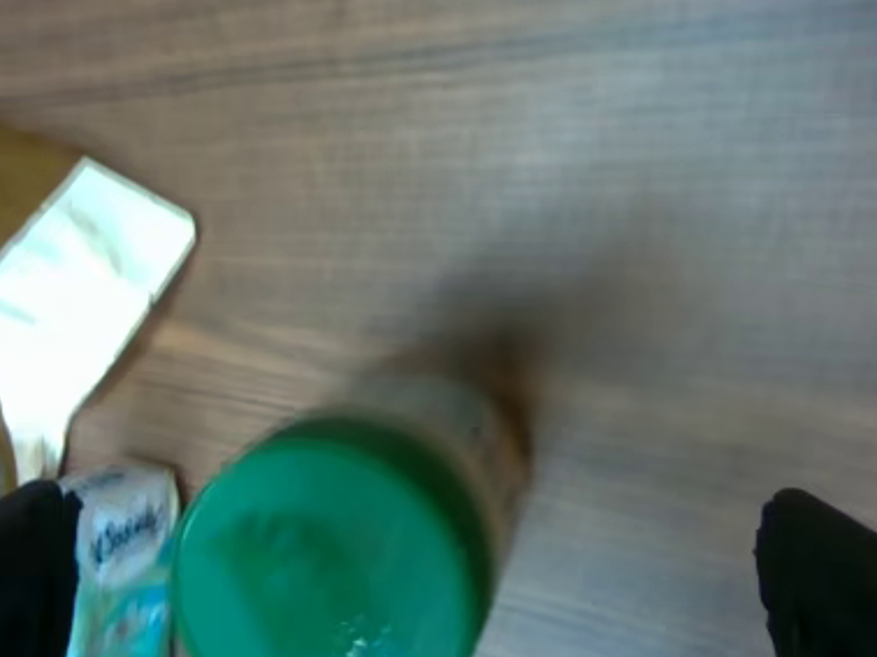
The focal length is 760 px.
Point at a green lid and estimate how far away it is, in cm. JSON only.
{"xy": [332, 549], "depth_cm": 14.5}
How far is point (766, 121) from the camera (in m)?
0.20
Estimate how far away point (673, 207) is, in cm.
20.9
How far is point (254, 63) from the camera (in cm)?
23.8
